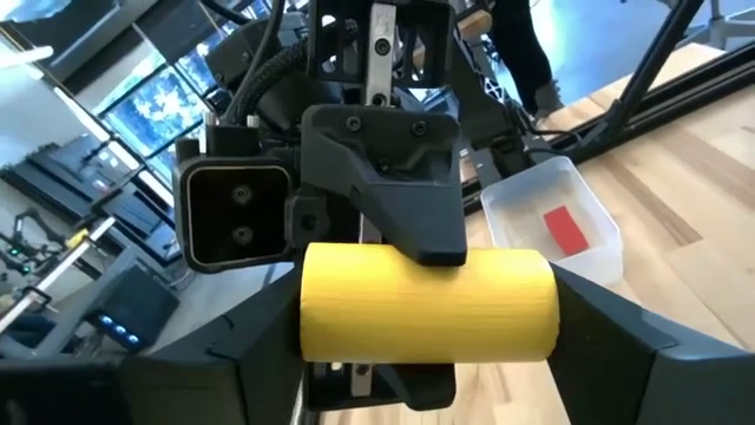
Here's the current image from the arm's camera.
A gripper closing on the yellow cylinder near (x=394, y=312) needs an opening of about one inch.
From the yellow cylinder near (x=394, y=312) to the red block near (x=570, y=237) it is eighteen inches.
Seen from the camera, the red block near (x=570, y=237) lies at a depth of nineteen inches.
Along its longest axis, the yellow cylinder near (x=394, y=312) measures two inches.
